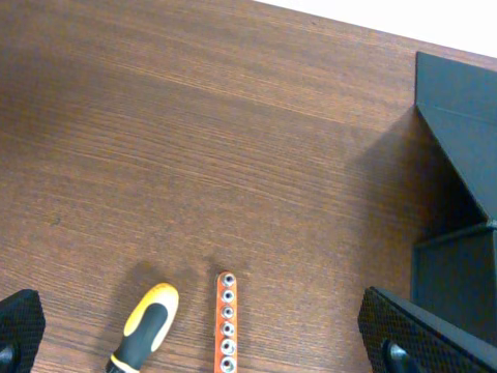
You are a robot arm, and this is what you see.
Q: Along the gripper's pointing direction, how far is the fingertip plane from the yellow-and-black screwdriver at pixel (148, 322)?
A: 4.2 inches
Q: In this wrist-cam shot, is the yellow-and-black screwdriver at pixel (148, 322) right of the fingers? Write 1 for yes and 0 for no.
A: 0
